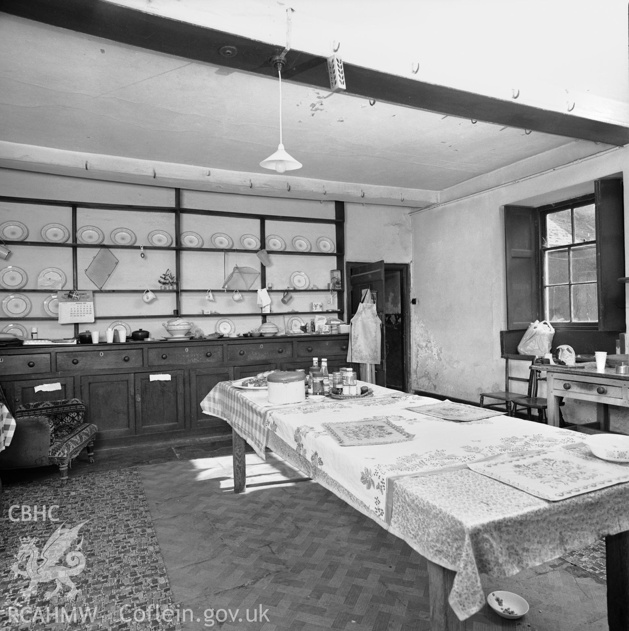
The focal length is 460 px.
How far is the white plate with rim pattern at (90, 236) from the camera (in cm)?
558.2
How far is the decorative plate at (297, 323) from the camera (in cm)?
664.8
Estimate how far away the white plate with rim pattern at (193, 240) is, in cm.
607.4
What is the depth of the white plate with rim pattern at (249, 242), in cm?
639.5
